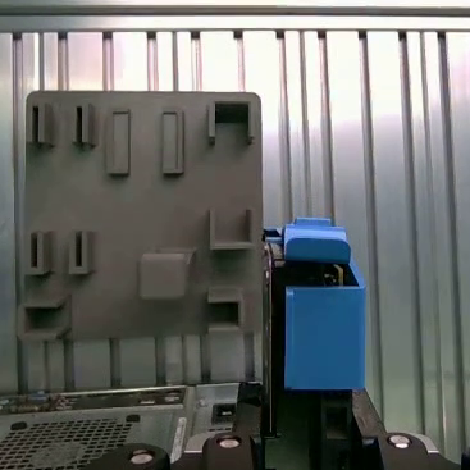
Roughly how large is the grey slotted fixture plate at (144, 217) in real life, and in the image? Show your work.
True size ≈ 21.5 cm
Edge pixels: (140, 92), (140, 336)
Size in pixels = 336 − 92 = 244 px
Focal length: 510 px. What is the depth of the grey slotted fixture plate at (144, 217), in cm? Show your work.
Distance from the camera = focal length × true size ÷ size in pixels = 510 × 21.5 ÷ 244 = 44.9 cm
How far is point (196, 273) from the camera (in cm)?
45.0
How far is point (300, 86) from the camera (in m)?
0.478
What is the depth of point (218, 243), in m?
0.418
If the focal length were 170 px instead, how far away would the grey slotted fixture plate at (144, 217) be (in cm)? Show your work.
Distance from the camera = focal length × true size ÷ size in pixels = 170 × 21.5 ÷ 244 = 15.0 cm
